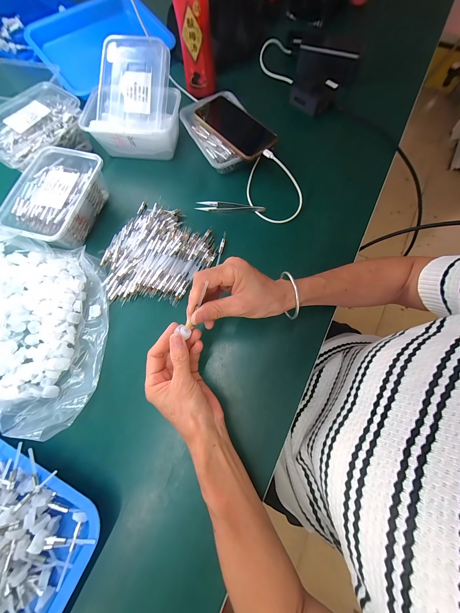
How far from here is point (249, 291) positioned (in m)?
0.24

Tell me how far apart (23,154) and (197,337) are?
452mm

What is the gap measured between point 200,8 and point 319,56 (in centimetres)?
28.6

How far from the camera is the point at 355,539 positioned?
19.2cm

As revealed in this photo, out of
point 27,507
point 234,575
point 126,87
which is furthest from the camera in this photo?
point 126,87

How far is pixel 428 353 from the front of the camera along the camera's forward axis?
220mm

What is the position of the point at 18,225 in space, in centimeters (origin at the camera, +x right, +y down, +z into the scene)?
(-33.2, -12.7, 35.0)

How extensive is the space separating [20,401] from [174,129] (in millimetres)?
517

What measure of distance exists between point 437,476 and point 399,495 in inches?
1.28

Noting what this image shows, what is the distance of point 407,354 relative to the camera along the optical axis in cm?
23.7

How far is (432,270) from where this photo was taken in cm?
27.8

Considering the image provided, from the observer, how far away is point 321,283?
28.4 cm

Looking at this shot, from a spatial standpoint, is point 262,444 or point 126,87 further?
point 126,87

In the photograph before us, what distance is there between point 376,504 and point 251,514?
125mm

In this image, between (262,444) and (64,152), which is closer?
(262,444)

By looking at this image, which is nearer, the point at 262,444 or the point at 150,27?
the point at 262,444

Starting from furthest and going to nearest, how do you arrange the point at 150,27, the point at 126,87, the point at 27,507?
the point at 150,27
the point at 126,87
the point at 27,507

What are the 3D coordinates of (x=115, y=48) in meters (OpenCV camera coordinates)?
(-0.208, -0.469, 0.405)

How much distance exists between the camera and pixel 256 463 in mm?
281

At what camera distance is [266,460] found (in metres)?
0.28

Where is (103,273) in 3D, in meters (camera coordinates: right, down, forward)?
(-0.204, -0.054, 0.361)

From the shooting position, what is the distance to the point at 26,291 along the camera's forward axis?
36.0 cm

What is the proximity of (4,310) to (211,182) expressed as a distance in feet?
1.38
